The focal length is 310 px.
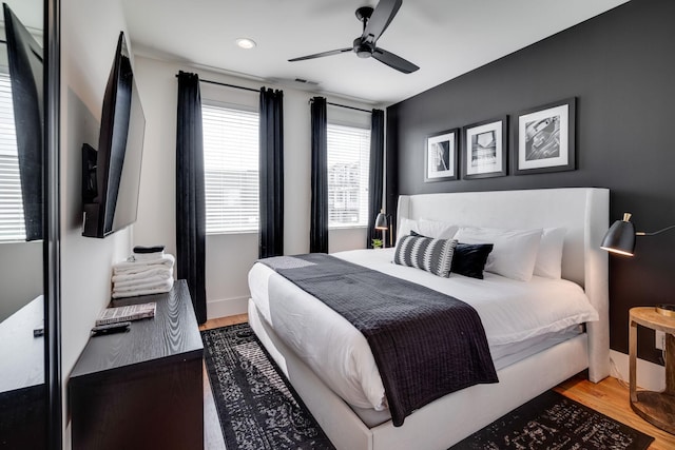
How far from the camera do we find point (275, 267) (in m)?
2.68

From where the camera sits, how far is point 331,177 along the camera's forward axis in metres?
4.36

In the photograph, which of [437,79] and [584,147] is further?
[437,79]

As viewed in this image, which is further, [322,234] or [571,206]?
[322,234]

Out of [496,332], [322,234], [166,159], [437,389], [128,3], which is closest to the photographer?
[437,389]

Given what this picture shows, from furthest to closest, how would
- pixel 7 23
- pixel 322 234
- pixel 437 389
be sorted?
pixel 322 234, pixel 437 389, pixel 7 23

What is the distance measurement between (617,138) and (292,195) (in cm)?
321

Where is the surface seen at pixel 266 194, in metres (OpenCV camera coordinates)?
(-0.86, -0.37, 3.71)

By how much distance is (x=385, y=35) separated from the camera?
9.10 feet

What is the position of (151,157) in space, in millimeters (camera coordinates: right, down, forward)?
(-1970, -714, 3270)

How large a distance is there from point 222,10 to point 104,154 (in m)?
1.89

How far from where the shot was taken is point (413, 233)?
10.5ft

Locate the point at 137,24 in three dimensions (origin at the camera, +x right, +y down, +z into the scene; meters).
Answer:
(-1.69, -1.69, 2.61)

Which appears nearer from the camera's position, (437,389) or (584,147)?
(437,389)

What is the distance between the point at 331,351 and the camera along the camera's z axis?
150cm

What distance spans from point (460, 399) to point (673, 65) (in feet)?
8.66

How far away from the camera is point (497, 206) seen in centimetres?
305

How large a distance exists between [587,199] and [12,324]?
3120 millimetres

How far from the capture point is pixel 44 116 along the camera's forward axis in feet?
2.71

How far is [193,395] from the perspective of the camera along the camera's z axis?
1.22 m

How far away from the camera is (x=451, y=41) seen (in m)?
2.87

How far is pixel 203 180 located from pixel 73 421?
2.68m

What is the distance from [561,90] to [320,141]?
259 centimetres
